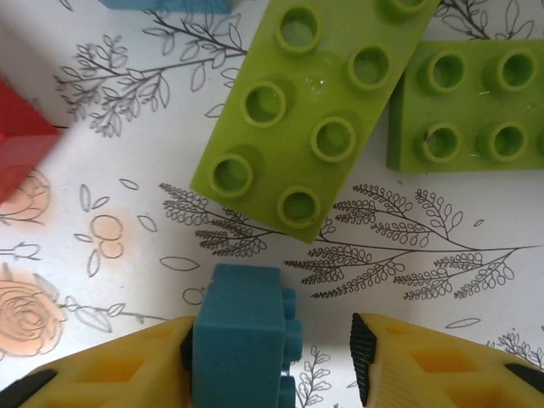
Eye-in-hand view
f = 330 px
Q: What distance is the blue lego at x=242, y=331 from the camera at? (in cm)
A: 6.9
Q: What distance is the spot at x=78, y=286 from the camera at? (in cm)
A: 9.9
Q: What distance is the spot at x=209, y=348 from the camera at? (in cm)
A: 6.9
Q: What distance is the spot at x=263, y=122 from the camera at? (in cm)
A: 6.9
Q: What distance is the spot at x=424, y=342 from the camera at? (in cm)
A: 7.2
Q: What distance is the spot at x=441, y=258 from the camera at? (in cm)
A: 9.9
